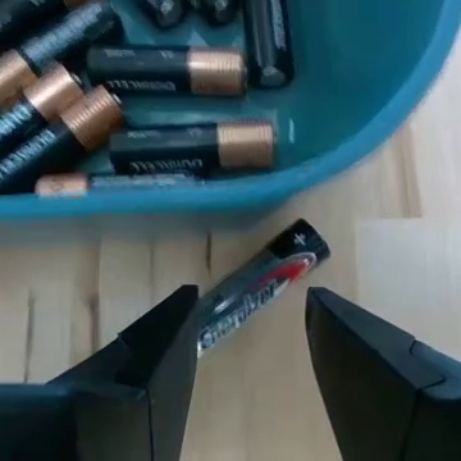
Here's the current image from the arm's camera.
Operator: alignment move for the black-and-copper battery at pixel (x=133, y=69) (millimetres)?
Robot: To aim the arm at the black-and-copper battery at pixel (x=133, y=69), jog it 37 mm left and 60 mm up.
Operator: left or right for the small rigid copper-and-black cylindrical battery at pixel (x=3, y=129)
Robot: With the gripper as reference, the small rigid copper-and-black cylindrical battery at pixel (x=3, y=129) sits to the left.
Operator: In the wrist cam view, is the small rigid copper-and-black cylindrical battery at pixel (x=3, y=129) up or down from where the gripper points, and by how much (millimetres)?
Robot: Seen from the wrist camera, the small rigid copper-and-black cylindrical battery at pixel (x=3, y=129) sits off the gripper axis vertically, at 42 mm up.
Operator: how far in front of the tool tip is the small rigid copper-and-black cylindrical battery at pixel (x=3, y=129), along the approach
(Unit: millimetres)
Robot: Counting only the direction the gripper points, the small rigid copper-and-black cylindrical battery at pixel (x=3, y=129) is ahead of the jaw tips by 32 mm.
Operator: how far do the fingers have to go forward to get to the black-and-copper battery at pixel (x=133, y=69)
(Unit: millimetres)
Robot: The fingertips would draw level with the black-and-copper battery at pixel (x=133, y=69) after a forward move of 41 mm.
